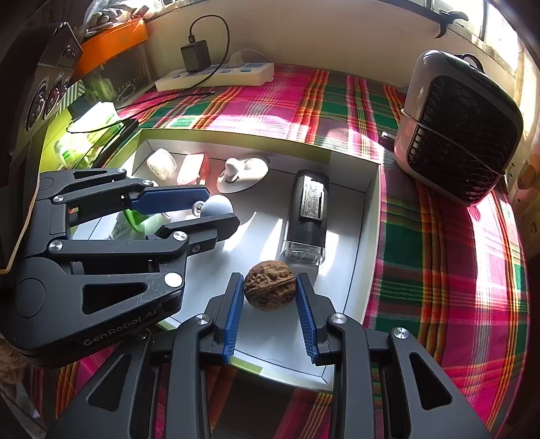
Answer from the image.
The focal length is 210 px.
By my estimate, pixel (99,150) is 0.269 metres from the camera.
Between pixel (232,345) and pixel (251,175), the one that comes first in depth is pixel (232,345).
Pixel (262,214) sits 0.159 metres from the camera.
The vector from pixel (216,170) to pixel (103,271) has a length of 0.139 metres.
From where the picture was taken, pixel (216,170) is about 0.186 metres away.
The direct distance between pixel (99,150) and pixel (262,214) works out to 0.342 metres.
Pixel (232,345) and pixel (251,175) are 0.113 metres apart.
The distance between the lens and pixel (376,71) is 0.314 metres.
